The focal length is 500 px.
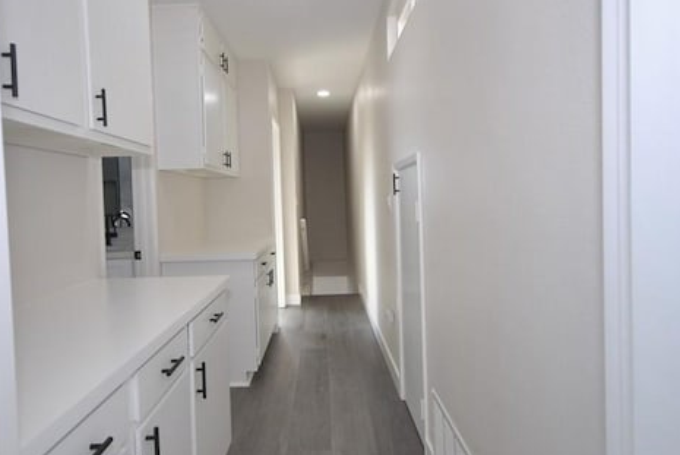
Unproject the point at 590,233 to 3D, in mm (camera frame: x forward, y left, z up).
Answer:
(895, -434, -9)

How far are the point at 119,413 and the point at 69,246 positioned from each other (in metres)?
1.09

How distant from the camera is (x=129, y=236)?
116 inches

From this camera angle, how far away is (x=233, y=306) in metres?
3.50

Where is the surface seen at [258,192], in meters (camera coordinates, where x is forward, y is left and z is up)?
(4.70, 0.79, 0.34)

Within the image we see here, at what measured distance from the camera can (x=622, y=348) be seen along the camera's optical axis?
80 cm

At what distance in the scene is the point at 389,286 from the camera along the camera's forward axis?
370 centimetres

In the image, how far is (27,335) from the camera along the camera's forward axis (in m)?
1.34

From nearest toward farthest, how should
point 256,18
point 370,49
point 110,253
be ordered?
point 110,253
point 256,18
point 370,49

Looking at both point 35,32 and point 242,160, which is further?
point 242,160

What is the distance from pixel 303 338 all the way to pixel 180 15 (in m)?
2.88

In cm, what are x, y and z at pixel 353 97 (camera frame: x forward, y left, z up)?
(651, -16, 172)

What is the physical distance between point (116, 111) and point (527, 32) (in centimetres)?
133

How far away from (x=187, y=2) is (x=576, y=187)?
2960 millimetres

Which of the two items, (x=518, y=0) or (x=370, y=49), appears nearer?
(x=518, y=0)

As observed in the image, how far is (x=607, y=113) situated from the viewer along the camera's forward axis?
801mm

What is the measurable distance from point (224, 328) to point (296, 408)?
107 centimetres

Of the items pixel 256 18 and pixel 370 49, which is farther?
pixel 370 49

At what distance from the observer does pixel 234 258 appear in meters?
3.36

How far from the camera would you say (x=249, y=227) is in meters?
4.68

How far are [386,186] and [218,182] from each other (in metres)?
1.82

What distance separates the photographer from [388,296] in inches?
151

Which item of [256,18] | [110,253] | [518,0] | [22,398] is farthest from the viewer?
[256,18]
